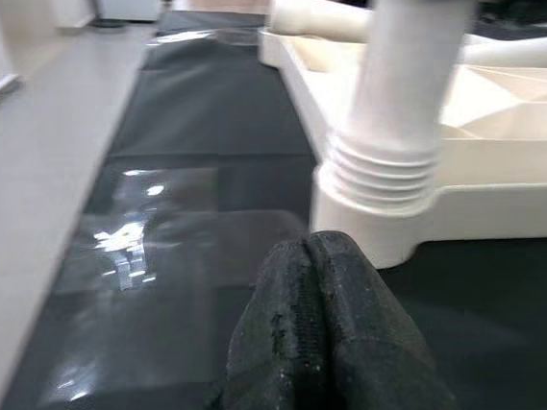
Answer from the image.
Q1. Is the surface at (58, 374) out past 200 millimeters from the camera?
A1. No

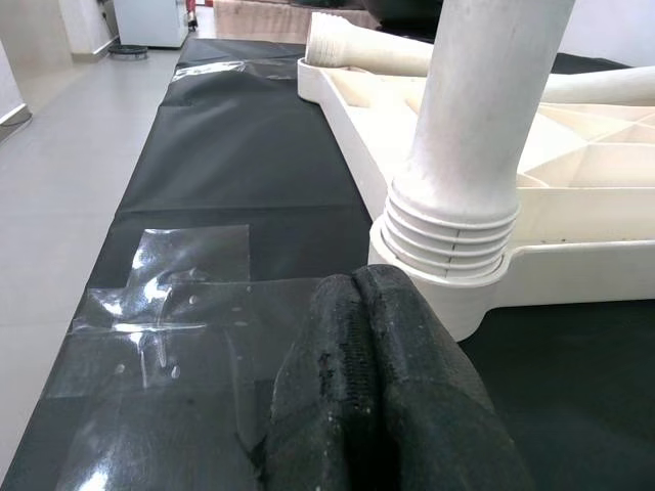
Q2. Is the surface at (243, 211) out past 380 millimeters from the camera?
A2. No

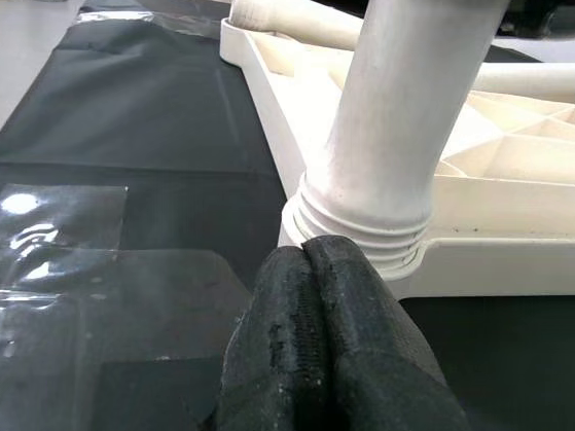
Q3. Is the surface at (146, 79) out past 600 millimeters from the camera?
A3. No

